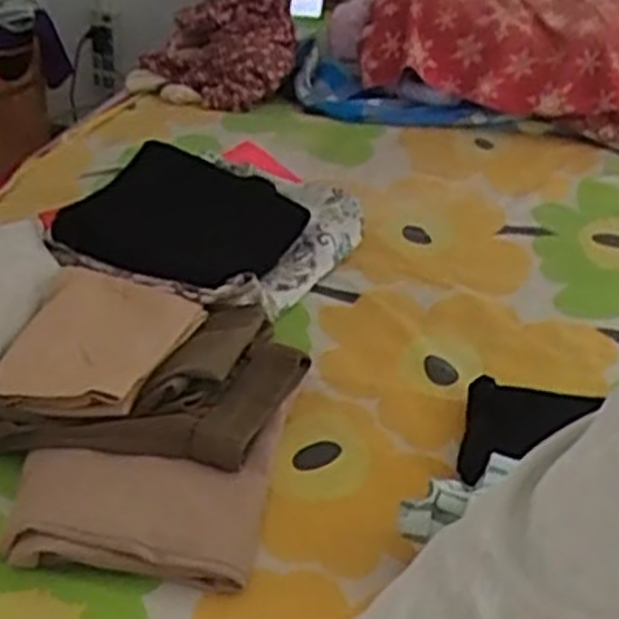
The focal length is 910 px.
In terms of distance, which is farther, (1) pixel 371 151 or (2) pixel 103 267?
(1) pixel 371 151

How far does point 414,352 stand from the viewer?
0.995 meters

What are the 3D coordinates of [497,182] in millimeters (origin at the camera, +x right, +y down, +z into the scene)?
(287, -194, 1399)

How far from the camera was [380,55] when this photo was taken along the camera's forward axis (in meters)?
1.557

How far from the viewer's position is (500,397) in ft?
2.855

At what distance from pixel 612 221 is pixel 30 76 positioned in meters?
1.393

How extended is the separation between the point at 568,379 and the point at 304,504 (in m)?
0.344

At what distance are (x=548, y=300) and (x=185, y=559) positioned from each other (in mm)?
599

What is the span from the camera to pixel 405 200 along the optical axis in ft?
4.263

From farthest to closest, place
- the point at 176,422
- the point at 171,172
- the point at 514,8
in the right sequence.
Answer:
the point at 514,8 > the point at 171,172 > the point at 176,422

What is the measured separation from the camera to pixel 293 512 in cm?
76.0

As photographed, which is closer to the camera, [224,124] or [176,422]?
[176,422]

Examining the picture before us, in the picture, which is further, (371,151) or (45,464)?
(371,151)

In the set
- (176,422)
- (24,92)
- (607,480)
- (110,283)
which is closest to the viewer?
(607,480)

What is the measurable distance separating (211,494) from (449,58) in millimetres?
1001

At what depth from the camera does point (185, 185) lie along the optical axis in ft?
3.674

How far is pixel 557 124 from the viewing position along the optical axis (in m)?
1.519

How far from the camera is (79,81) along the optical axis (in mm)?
2447

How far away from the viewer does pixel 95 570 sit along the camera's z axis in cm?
70.4

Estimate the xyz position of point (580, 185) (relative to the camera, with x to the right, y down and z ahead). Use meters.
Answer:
(0.410, -0.187, 1.380)

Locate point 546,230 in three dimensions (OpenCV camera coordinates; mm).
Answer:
(325, -108, 1252)

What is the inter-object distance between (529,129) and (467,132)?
0.340 ft

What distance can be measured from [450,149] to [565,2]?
0.306 metres
